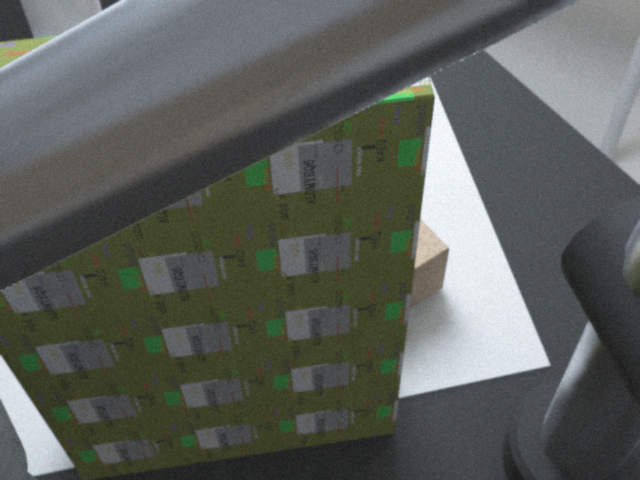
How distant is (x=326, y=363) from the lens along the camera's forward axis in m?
0.452

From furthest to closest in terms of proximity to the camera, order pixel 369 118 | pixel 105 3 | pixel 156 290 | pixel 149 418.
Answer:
pixel 105 3 → pixel 149 418 → pixel 156 290 → pixel 369 118

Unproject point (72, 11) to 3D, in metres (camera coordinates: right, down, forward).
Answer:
(-0.186, -0.171, 0.659)

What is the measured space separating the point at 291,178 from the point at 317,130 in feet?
0.412

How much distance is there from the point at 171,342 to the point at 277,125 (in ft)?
0.778

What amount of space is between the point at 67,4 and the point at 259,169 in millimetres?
399

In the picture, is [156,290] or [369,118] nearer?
[369,118]

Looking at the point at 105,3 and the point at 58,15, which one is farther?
the point at 105,3

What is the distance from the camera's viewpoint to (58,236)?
0.674ft

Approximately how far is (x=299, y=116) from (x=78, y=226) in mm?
58

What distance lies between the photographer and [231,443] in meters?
0.516

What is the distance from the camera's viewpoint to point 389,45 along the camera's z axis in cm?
18.5

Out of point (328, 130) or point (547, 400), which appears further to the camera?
point (547, 400)

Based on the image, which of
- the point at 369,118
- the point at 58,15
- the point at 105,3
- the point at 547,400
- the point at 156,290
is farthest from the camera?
the point at 105,3

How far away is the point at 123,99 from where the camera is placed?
0.620ft

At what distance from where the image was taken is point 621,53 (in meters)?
1.734

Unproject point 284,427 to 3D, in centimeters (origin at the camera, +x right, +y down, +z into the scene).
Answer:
(-2.1, 10.8, 50.9)

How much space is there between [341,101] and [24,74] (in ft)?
0.236

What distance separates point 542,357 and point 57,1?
0.428 metres

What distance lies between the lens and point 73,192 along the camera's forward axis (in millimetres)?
197

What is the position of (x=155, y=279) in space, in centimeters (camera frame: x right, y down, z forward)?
(-6.9, 1.7, 36.8)

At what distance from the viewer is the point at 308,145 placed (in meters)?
0.315

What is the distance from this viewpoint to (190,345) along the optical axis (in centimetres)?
41.6
